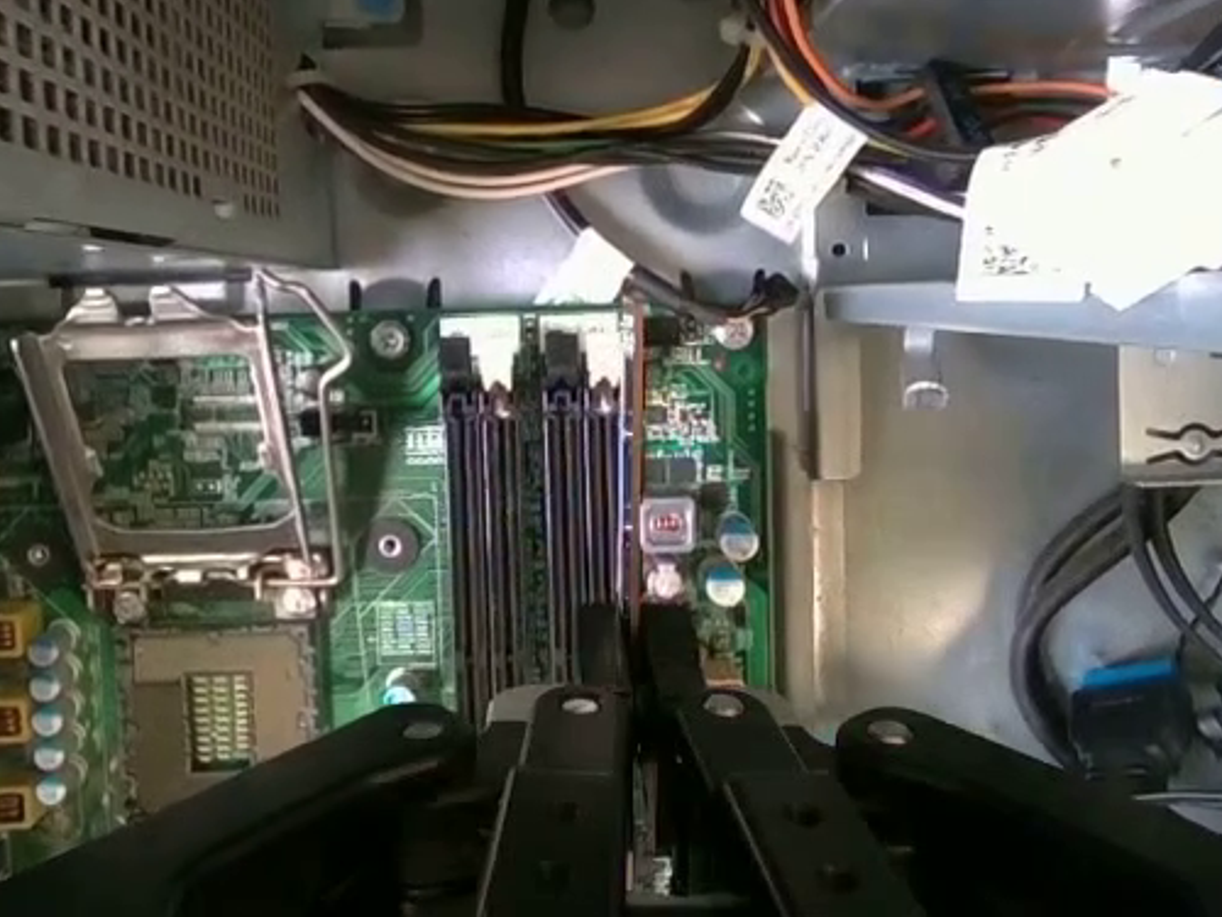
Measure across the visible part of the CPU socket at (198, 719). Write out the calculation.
Real size ≈ 3.9 cm
Edges: (131, 721), (314, 718)
Size in the image = sqrt((314 - 131)^2 + (721 - 718)^2) = 183 px
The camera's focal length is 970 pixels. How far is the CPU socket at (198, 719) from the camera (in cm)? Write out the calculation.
Distance from the camera = focal length * real size / size in the image = 970 * 3.9 / 183 = 20.7 cm
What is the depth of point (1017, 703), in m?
0.217
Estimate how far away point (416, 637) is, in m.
0.207
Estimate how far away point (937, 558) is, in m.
0.222
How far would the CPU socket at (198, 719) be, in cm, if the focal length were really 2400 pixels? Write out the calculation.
Distance from the camera = focal length * real size / size in the image = 2400 * 3.9 / 183 = 51.1 cm
